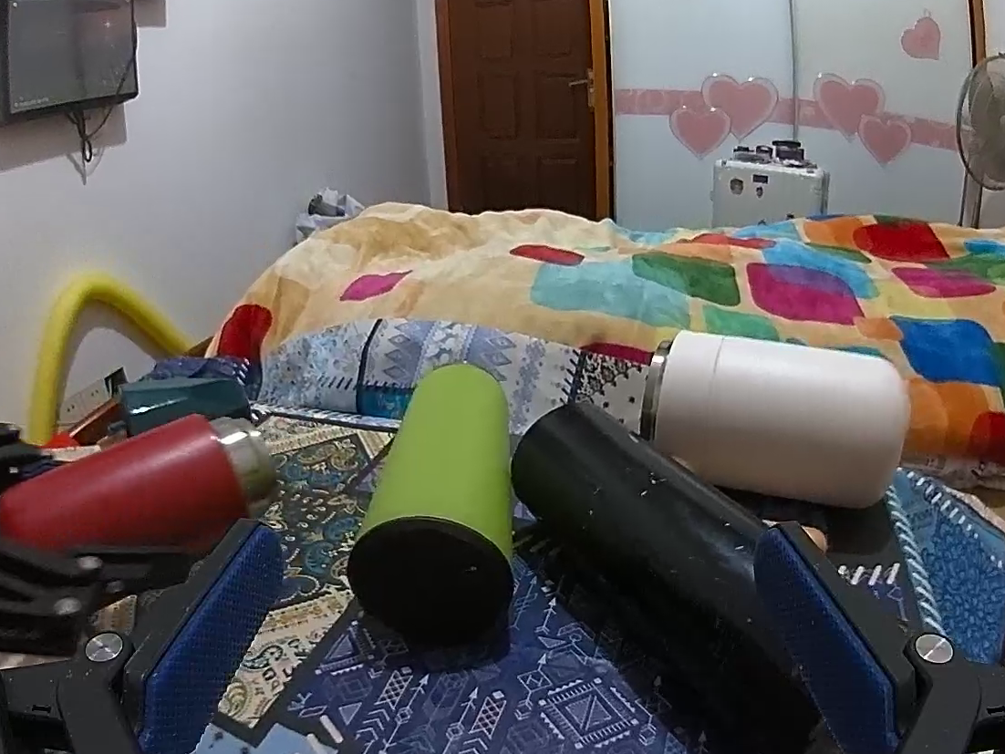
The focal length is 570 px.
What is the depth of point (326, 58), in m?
1.85
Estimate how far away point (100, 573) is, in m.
0.14
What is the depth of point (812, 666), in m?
0.08
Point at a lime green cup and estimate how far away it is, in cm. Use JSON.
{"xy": [432, 547], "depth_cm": 19.3}
